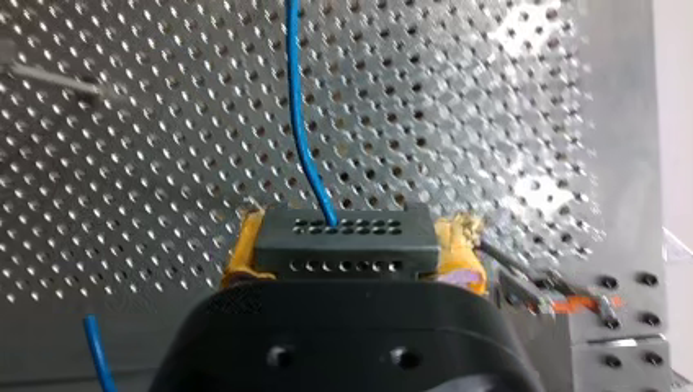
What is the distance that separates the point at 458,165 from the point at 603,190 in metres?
0.11

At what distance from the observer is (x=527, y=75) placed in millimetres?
358

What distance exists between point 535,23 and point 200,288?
0.32 metres

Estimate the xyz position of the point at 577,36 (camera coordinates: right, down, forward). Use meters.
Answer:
(0.168, -0.119, 0.355)

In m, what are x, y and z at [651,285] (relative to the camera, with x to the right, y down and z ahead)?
(0.227, 0.062, 0.364)

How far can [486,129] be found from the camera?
36.3cm

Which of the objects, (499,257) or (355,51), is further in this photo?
(355,51)

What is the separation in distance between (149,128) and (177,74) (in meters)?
0.05

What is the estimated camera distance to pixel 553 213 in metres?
0.37

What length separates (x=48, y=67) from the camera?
14.59 inches

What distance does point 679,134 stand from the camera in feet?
1.21

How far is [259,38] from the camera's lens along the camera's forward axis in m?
0.36

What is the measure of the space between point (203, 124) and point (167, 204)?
0.222ft

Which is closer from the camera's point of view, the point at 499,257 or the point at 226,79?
the point at 499,257

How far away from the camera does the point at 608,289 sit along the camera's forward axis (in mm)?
368

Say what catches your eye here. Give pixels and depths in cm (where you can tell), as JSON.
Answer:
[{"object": "perforated table", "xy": [456, 123], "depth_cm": 36.3}, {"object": "blue cable", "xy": [298, 115]}, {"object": "thin post", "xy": [500, 257], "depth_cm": 32.2}, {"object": "connector", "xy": [340, 234]}]

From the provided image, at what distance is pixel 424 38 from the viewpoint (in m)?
0.36

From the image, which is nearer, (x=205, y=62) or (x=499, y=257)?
(x=499, y=257)
